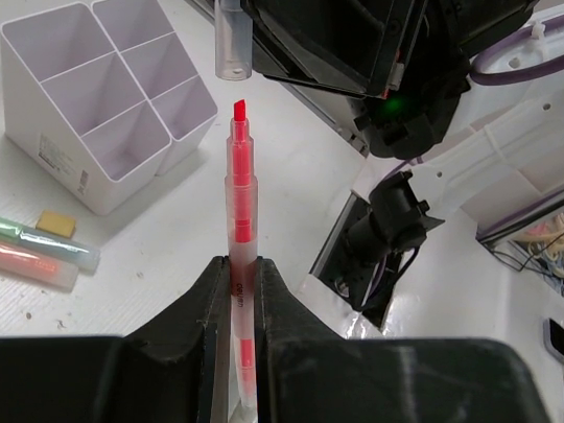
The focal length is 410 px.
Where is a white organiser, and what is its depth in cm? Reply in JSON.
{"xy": [109, 104], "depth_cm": 45.3}
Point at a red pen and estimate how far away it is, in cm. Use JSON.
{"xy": [241, 181], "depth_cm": 12.0}
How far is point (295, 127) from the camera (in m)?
0.700
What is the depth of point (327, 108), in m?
0.799
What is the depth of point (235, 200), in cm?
12.3
